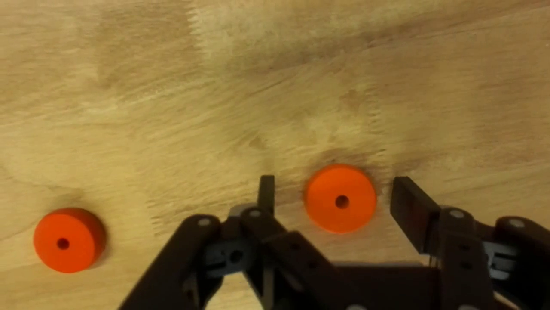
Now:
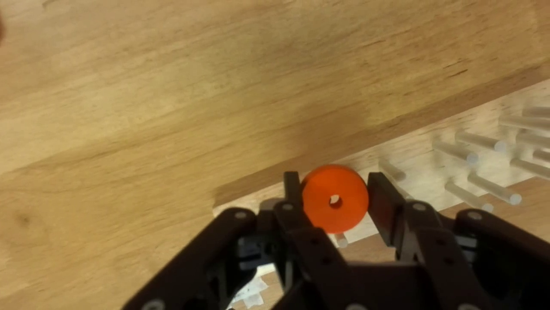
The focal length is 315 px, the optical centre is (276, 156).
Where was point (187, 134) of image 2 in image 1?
out of view
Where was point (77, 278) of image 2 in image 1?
out of view
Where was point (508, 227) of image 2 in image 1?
on the gripper
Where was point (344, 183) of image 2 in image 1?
moved
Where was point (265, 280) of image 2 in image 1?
out of view
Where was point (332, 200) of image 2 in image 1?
moved
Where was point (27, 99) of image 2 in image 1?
out of view
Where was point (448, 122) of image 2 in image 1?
out of view
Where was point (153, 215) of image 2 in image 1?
out of view
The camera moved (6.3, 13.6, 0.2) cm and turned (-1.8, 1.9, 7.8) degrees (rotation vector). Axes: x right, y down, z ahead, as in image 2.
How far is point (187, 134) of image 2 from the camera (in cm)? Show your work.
Match in image 1: out of view, so can't triangulate
Depth by eye: about 19.6 cm
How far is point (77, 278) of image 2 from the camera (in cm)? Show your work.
Match in image 1: out of view, so can't triangulate
Depth by eye: about 21.6 cm
